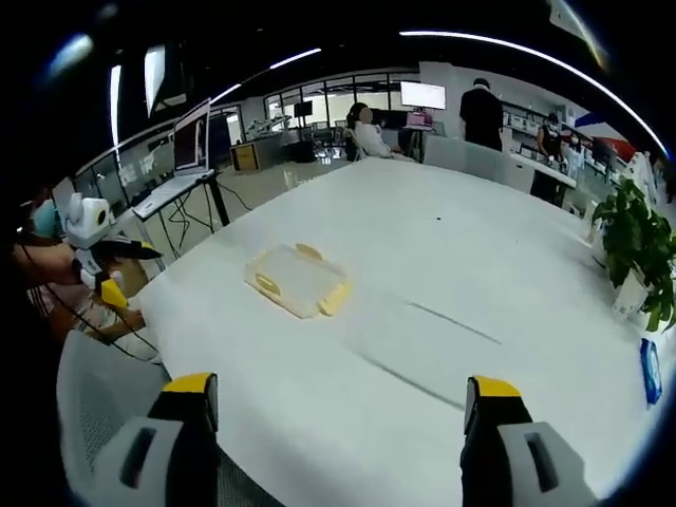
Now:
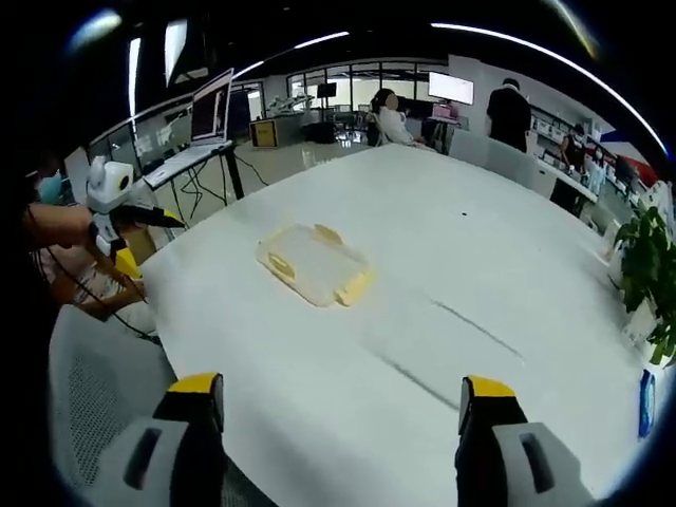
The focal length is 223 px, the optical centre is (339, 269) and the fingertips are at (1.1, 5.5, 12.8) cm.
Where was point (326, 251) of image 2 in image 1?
[309, 268]
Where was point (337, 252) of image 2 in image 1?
[319, 268]
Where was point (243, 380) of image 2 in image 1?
[234, 397]
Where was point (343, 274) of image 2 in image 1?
[325, 286]
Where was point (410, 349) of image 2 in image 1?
[394, 350]
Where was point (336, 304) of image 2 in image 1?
[320, 315]
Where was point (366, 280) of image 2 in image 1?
[346, 290]
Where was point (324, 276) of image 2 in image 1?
[307, 290]
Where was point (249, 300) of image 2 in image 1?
[240, 318]
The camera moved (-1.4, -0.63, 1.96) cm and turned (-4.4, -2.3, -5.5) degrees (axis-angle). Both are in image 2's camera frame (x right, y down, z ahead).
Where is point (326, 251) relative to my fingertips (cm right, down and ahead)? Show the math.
In image 1: (309, 268)
Lens distortion: small
Corrected for the turn = (309, 268) rotated by (4.4, 2.3, 5.5) degrees = (319, 248)
Disparity in x = 319 - 326 = -7 px, too small to triangulate
Depth ≈ 34.6 cm
Right of the camera = (x - centre x) · depth / focal length = (326 - 339) · 34.6 / 223 = -2.0 cm
Down from the camera = (y - centre y) · depth / focal length = (251 - 269) · 34.6 / 223 = -2.8 cm
From the fingertips = (right, down, depth) - fingertips = (-2.0, -2.8, 34.6) - (1.1, 5.5, 12.8) = (-3.1, -8.3, 21.8) cm
Between the fingers? no
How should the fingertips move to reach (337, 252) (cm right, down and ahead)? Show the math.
In image 1: (319, 268)
Lens distortion: small
Corrected for the turn = (319, 268) rotated by (4.4, 2.3, 5.5) degrees = (329, 249)
Disparity in x = 329 - 337 = -8 px, too small to triangulate
Depth ≈ 34.4 cm
Right of the camera = (x - centre x) · depth / focal length = (337 - 339) · 34.4 / 223 = -0.3 cm
Down from the camera = (y - centre y) · depth / focal length = (252 - 269) · 34.4 / 223 = -2.6 cm
From the fingertips = (right, down, depth) - fingertips = (-0.3, -2.6, 34.4) - (1.1, 5.5, 12.8) = (-1.4, -8.1, 21.6) cm
Between the fingers? no
